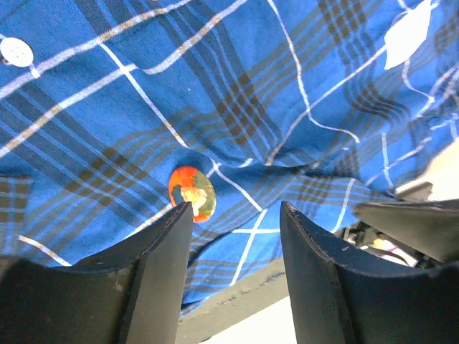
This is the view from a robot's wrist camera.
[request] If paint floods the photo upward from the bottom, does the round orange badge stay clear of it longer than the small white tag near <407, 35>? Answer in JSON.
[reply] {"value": "no"}
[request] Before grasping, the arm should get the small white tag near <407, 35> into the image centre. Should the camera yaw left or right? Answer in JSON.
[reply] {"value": "right"}
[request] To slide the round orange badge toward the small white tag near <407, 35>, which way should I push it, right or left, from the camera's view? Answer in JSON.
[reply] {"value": "right"}
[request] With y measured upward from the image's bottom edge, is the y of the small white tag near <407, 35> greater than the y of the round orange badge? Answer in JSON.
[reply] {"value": "yes"}
